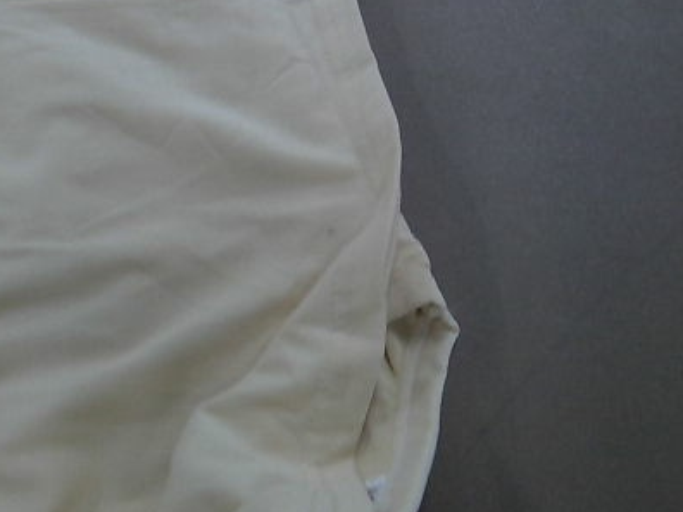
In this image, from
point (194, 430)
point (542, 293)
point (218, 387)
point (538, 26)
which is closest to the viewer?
point (194, 430)

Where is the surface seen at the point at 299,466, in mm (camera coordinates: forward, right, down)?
(254, -14, 67)

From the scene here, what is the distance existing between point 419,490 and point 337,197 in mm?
114

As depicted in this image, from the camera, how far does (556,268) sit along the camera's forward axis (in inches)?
12.27

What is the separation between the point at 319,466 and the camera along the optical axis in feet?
0.836

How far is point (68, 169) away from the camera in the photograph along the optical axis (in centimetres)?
32.0

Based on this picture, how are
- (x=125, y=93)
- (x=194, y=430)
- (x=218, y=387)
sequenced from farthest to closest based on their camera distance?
(x=125, y=93) → (x=218, y=387) → (x=194, y=430)

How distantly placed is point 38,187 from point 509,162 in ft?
0.629

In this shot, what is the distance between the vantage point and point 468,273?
313 mm

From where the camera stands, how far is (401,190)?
1.076ft

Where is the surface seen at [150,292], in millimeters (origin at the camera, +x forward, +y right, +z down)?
(300, -72, 14)

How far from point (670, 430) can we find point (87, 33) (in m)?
0.288

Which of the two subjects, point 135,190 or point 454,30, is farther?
point 454,30

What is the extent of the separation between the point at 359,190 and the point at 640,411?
0.426ft

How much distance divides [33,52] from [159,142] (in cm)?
8.7

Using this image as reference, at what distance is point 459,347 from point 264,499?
0.099 meters

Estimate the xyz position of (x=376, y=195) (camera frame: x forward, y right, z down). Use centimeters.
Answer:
(30.5, 1.3, -2.3)

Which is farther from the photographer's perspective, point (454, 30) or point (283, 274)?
point (454, 30)

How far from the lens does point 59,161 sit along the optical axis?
0.322 m

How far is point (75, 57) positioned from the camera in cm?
34.8

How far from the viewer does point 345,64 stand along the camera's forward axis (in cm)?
33.4

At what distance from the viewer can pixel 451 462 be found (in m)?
0.285

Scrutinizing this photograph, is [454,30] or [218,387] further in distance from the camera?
[454,30]
